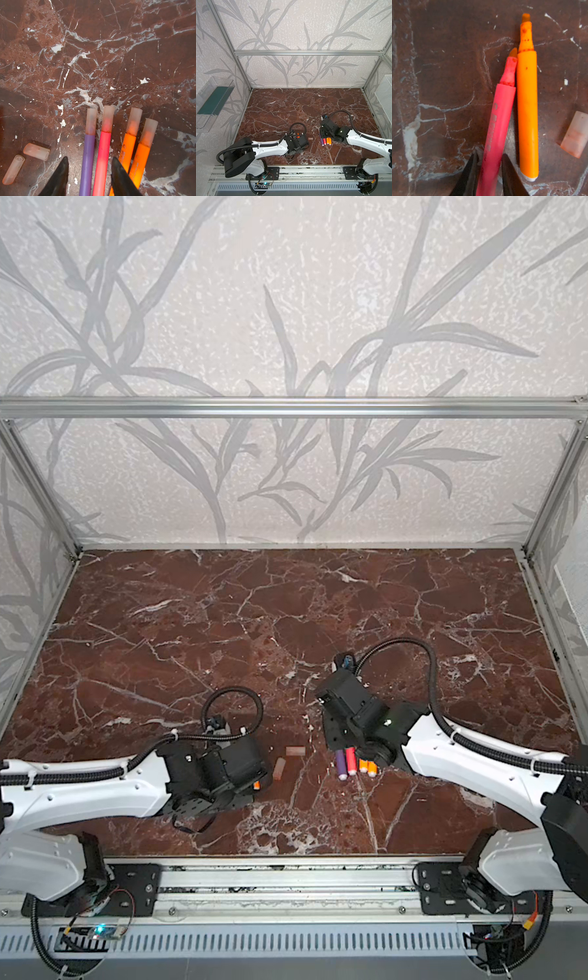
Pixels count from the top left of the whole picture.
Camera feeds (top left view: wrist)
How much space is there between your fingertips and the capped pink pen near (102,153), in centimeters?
6cm
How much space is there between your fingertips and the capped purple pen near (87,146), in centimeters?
6cm
